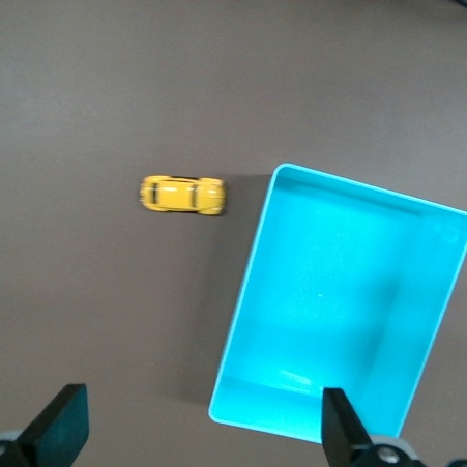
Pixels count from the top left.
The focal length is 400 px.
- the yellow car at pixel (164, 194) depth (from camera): 50.9 cm
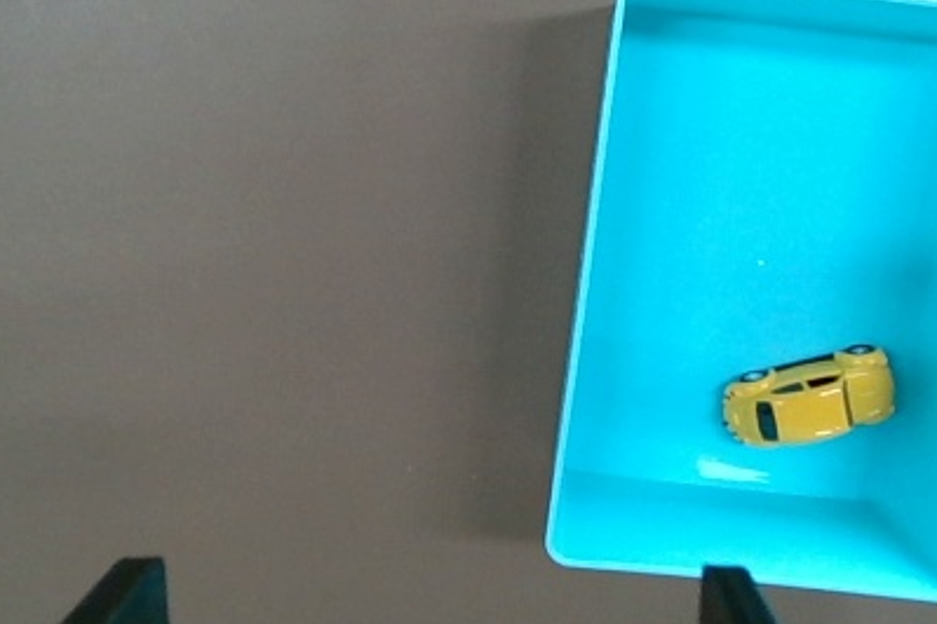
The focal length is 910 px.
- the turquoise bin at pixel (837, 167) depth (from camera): 55.8 cm
